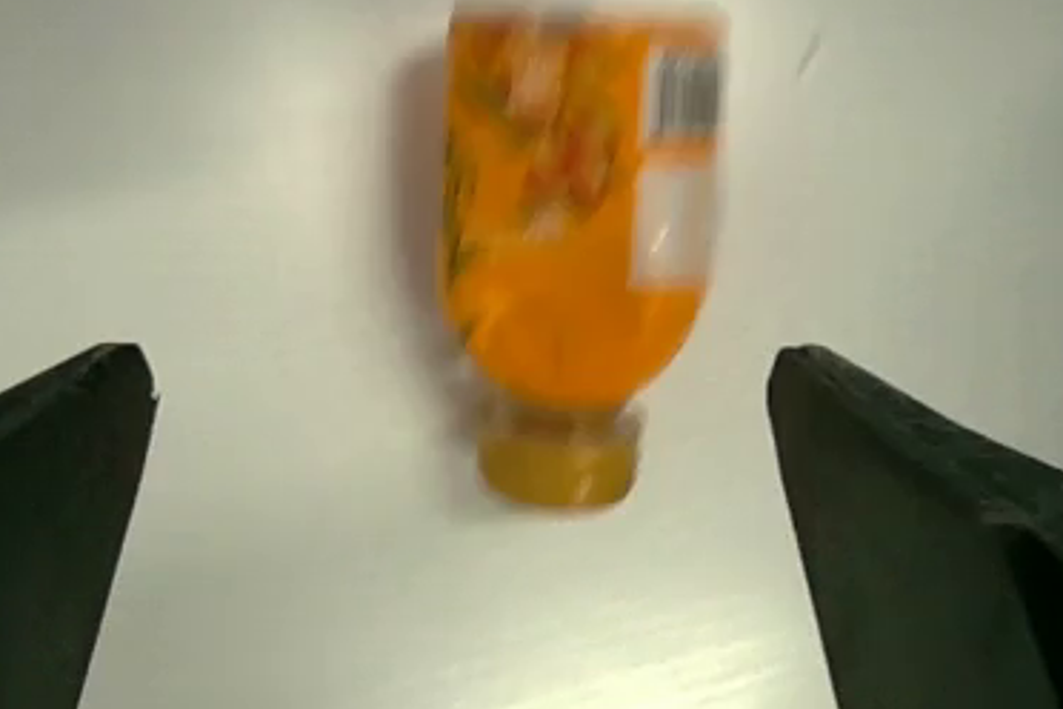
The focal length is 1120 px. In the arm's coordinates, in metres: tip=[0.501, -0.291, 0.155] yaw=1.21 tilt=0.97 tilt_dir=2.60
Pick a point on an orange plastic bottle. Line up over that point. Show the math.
Orange plastic bottle: at (581, 112)
Where the gripper would land: (342, 343)
Gap right in the image ≈ 0.040 m
Gap up in the image ≈ 0.047 m
Image right, in the arm's axes = (cos(yaw), sin(yaw)) = (cos(1.21), sin(1.21)) = (0.353, 0.936)
Image up, in the arm's axes = (-sin(yaw), cos(yaw)) = (-0.936, 0.353)
Move = gap right × image right + gap up × image up = 0.040 × (0.353, 0.936) + 0.047 × (-0.936, 0.353) = (-0.030, 0.054) m
Target = tip + move = (0.501, -0.291) + (-0.030, 0.054) = (0.471, -0.237) m
Length of the move = √((-0.030)² + 0.054²) = 0.062 m
Lined up before the move (within 0.02 m)? 0.062 ≥ 0.02, so no
